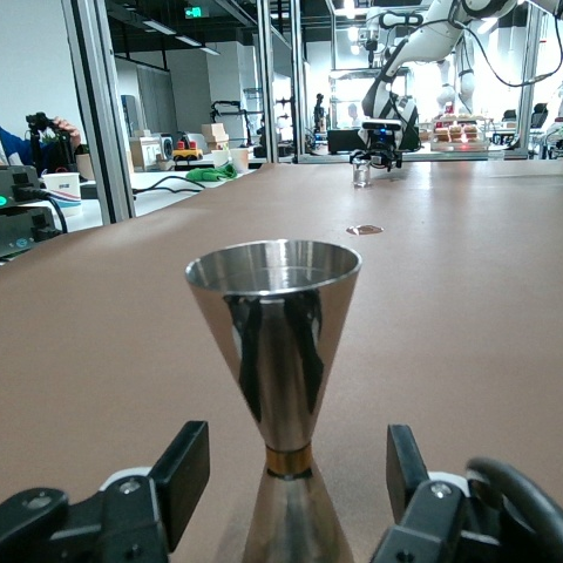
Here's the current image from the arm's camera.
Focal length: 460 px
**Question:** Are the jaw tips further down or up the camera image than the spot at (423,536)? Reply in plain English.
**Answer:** The jaw tips are further up in the camera image.

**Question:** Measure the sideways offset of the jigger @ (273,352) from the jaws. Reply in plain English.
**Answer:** 0.2 centimetres to the left.

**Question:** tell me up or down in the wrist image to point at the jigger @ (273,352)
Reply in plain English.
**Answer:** Up, as the camera sees it.

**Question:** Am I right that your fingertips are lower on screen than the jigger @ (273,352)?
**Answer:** Yes.

